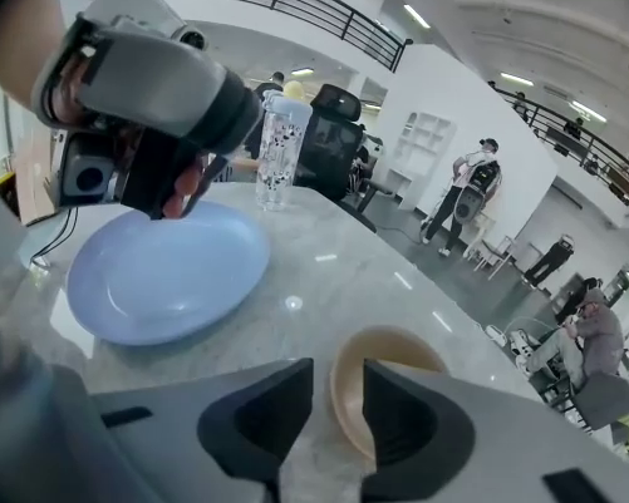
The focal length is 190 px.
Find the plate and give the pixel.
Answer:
[166, 271]

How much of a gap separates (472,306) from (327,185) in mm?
1922

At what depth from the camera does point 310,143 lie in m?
1.147

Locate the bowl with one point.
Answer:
[397, 343]

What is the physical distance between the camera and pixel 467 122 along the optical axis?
2.379m

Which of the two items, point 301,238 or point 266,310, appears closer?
point 266,310

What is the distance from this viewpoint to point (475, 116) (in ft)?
7.314

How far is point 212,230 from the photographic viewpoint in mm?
291

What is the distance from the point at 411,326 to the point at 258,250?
0.237 metres

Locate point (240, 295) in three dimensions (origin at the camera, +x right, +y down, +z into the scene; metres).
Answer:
(-0.074, 0.042, 0.180)

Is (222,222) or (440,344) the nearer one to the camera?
(440,344)

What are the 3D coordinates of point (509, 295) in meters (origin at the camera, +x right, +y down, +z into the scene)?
(2.954, 0.630, 1.956)

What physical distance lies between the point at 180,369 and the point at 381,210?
3.313 m

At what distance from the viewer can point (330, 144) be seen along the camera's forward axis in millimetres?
1189

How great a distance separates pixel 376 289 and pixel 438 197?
3.878 metres

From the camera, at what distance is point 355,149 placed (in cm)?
127.6

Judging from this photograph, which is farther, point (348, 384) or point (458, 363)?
point (458, 363)

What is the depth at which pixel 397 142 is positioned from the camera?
3.678 m

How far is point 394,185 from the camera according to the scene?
3876mm
